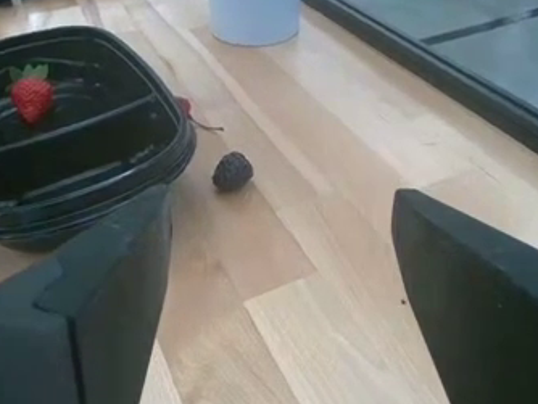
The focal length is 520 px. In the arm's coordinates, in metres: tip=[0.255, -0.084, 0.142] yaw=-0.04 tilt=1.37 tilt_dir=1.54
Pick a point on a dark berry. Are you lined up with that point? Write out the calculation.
Dark berry: at (232, 171)
Where the gripper would land if it went straight down: below the image
Gap right in the image ≈ -0.019 m
Gap up in the image ≈ 0.198 m
Image right, in the arm's axes = (cos(yaw), sin(yaw)) = (cos(-0.04), sin(-0.04)) = (0.999, -0.040)
Image up, in the arm's axes = (-sin(yaw), cos(yaw)) = (0.040, 0.999)
Move = gap right × image right + gap up × image up = -0.019 × (0.999, -0.040) + 0.198 × (0.040, 0.999) = (-0.011, 0.199) m
Goal = tip + move = (0.255, -0.084) + (-0.011, 0.199) = (0.244, 0.115) m
Distance to move = √((-0.011)² + 0.199²) = 0.199 m
Lined up (within 0.02 m)? 0.199 ≥ 0.02, so no
